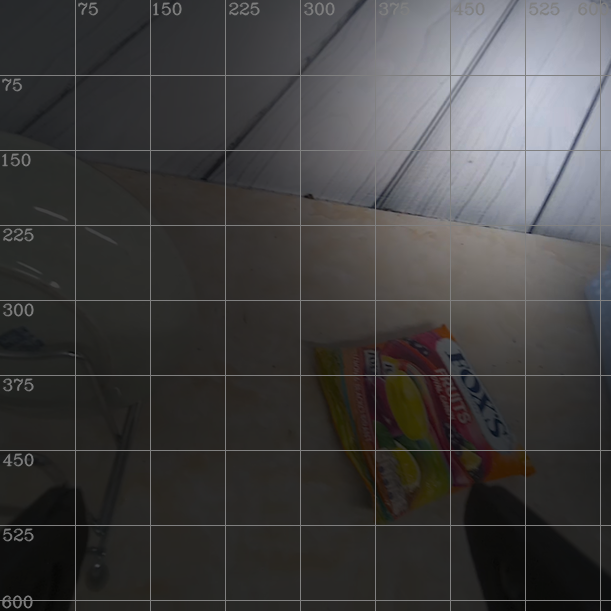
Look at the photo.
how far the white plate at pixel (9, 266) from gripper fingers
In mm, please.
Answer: 133 mm
